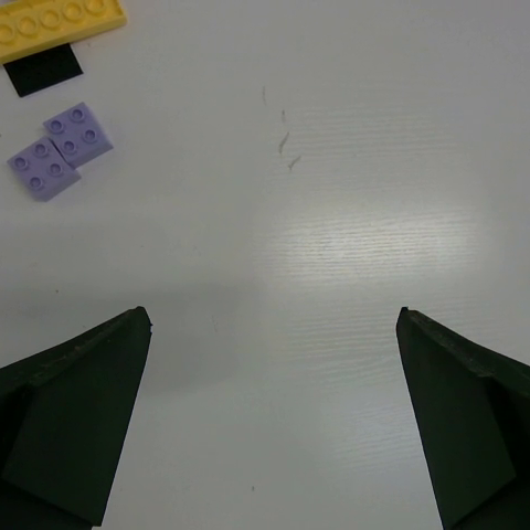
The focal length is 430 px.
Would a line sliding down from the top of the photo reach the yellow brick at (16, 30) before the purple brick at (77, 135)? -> Yes.
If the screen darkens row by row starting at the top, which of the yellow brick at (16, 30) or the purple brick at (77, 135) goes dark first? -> The yellow brick.
